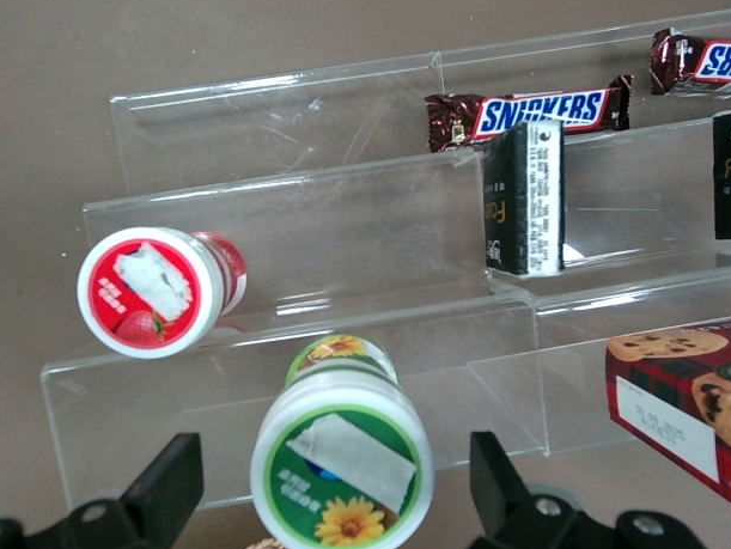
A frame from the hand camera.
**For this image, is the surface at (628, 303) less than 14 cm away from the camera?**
No.

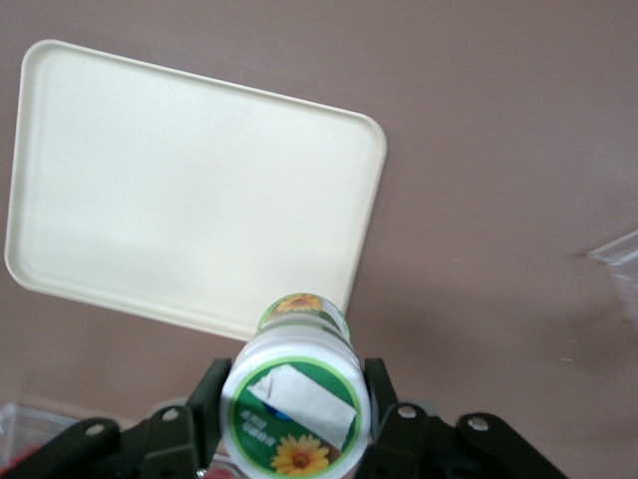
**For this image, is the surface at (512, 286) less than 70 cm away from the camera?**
Yes.

